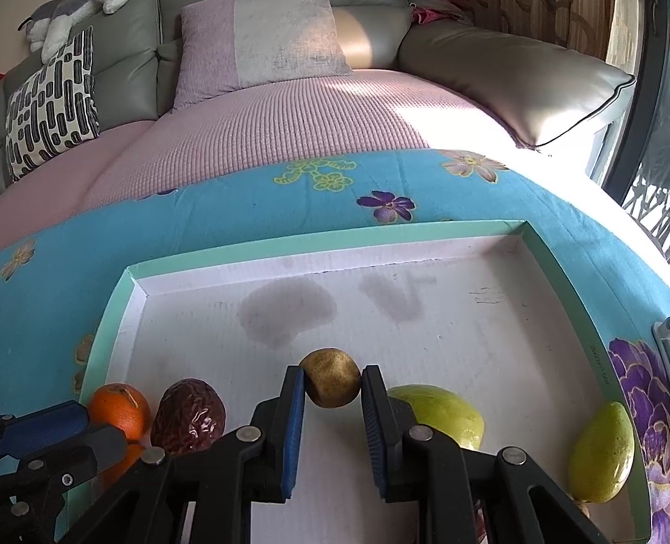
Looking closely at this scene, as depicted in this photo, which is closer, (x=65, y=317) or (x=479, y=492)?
(x=479, y=492)

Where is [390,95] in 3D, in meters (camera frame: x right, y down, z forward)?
(0.092, -0.293, 0.448)

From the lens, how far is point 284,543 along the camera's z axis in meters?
0.099

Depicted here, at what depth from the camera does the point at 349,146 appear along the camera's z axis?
1.185 feet

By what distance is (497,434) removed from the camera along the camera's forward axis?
0.415 feet

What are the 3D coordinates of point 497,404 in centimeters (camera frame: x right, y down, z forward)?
(8.6, 6.8, 13.7)

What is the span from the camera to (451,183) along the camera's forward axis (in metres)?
0.277

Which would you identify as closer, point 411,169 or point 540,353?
point 540,353

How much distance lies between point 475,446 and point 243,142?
1.325ft

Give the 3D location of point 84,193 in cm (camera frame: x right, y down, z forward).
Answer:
(-47.3, -16.1, 43.6)

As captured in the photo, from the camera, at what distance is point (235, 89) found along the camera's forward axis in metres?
0.573

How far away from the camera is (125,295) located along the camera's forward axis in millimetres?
177

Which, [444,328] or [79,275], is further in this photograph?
[79,275]

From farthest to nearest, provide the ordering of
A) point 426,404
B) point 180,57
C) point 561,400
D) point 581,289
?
point 180,57 → point 581,289 → point 561,400 → point 426,404

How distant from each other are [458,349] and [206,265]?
164 millimetres

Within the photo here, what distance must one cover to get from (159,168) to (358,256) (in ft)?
1.094

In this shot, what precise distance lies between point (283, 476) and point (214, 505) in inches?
0.81

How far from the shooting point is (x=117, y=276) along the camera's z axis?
22.6 cm

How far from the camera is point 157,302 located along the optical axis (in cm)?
19.6

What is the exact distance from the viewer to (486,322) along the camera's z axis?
0.565ft

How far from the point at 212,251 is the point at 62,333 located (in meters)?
0.167

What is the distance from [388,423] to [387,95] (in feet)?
1.639

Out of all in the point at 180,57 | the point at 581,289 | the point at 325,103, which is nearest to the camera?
the point at 581,289
